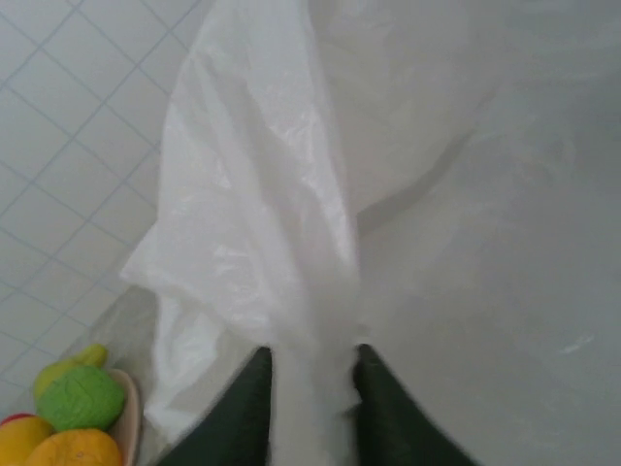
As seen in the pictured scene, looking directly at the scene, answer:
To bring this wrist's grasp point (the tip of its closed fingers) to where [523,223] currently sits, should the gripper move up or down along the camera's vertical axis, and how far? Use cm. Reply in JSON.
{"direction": "up", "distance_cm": 4.0}

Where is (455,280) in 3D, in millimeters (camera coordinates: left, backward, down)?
(-95, -245, 29)

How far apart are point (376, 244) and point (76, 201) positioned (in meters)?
0.440

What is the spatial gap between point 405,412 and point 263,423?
0.030 meters

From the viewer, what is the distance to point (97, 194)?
1.746 feet

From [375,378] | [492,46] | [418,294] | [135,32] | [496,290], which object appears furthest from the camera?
[135,32]

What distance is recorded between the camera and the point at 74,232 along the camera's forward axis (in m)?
0.541

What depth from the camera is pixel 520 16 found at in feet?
1.213

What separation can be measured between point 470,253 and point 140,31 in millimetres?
468

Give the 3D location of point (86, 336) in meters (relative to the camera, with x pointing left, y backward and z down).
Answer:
(0.336, -0.569, 0.153)

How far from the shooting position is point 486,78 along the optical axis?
347mm

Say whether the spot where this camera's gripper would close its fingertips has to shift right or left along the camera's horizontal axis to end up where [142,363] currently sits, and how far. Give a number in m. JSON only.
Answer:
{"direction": "left", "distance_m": 0.189}

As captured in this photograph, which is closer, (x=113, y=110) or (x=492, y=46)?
(x=492, y=46)

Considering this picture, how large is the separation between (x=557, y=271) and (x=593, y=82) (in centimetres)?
15.8

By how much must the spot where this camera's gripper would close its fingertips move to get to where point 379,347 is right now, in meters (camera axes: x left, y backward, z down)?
(-0.045, -0.156, 0.041)

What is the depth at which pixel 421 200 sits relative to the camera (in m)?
0.307

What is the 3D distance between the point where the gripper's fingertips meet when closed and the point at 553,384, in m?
0.149

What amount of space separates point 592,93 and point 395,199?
0.156 meters

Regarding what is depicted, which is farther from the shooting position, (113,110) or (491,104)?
(113,110)

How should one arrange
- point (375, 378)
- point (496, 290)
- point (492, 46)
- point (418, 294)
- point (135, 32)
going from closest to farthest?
point (375, 378) < point (496, 290) < point (418, 294) < point (492, 46) < point (135, 32)

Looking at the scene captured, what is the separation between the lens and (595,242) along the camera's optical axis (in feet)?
0.675

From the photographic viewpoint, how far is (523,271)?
0.222m

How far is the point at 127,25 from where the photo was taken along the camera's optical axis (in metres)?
0.462

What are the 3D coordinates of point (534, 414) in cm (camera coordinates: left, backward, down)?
(-10.7, -17.8, 8.5)

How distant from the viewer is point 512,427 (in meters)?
0.180

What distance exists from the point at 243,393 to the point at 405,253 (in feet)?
0.761
